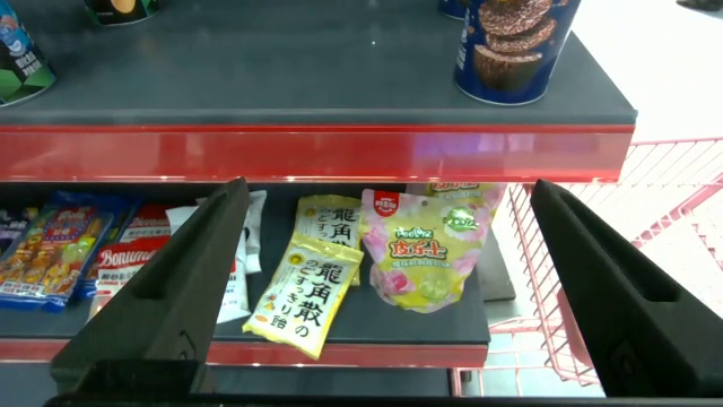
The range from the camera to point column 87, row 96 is 27 cm.
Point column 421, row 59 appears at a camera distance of 29 cm.
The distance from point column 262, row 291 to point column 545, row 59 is 54 cm.
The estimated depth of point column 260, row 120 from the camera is 24 cm.
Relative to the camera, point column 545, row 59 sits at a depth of 22 cm.
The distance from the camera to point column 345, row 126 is 24 cm.
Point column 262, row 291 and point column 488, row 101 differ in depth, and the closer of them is point column 488, row 101.
